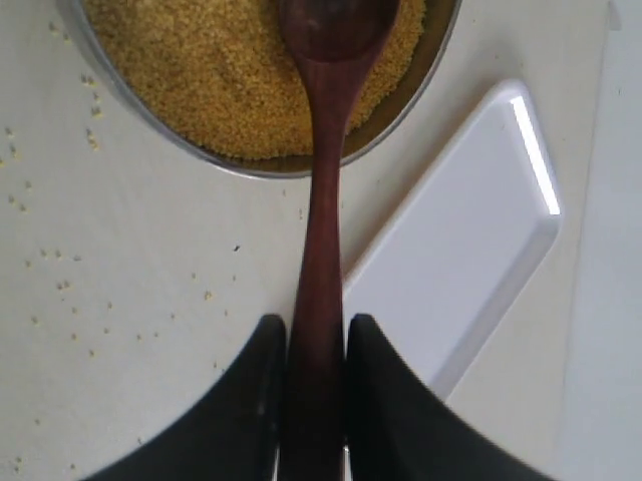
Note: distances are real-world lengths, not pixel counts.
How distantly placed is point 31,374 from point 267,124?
0.141 metres

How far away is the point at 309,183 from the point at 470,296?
0.699 feet

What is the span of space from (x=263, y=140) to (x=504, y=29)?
22.5 cm

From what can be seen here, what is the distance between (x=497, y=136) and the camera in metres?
0.351

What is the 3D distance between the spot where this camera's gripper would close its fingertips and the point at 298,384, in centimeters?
2.5

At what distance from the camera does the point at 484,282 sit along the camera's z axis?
0.413m

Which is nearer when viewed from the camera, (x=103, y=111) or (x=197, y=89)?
(x=197, y=89)

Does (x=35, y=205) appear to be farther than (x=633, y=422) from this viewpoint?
No

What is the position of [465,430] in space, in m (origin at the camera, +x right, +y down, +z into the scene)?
(0.021, 0.031, 0.072)

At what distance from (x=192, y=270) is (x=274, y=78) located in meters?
0.107

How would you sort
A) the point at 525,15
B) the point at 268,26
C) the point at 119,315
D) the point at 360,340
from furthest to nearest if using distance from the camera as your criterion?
the point at 525,15
the point at 119,315
the point at 268,26
the point at 360,340

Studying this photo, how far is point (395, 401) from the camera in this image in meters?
0.080

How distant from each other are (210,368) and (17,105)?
154 mm

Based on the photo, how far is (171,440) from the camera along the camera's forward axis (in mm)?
68

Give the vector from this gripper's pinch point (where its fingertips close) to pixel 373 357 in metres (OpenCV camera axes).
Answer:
(0.011, -0.006, -0.026)

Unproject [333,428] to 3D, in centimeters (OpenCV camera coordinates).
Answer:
(0.3, 3.9, 9.3)

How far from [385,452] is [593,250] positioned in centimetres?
52.0

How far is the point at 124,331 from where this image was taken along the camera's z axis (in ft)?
0.726

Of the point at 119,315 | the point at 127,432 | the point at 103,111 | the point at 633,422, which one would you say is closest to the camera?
the point at 103,111

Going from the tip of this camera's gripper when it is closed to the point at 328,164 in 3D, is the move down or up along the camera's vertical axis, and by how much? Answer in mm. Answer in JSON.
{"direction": "up", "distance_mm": 45}

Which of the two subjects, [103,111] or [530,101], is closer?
[103,111]

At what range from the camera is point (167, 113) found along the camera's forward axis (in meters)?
0.147

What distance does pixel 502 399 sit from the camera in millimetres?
521

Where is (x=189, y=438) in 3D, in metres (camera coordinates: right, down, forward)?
(-0.018, 0.030, 0.068)

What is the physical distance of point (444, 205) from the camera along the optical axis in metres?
0.340

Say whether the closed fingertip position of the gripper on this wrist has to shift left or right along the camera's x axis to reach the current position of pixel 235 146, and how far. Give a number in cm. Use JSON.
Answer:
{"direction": "left", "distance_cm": 2.7}

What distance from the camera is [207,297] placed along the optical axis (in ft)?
0.797
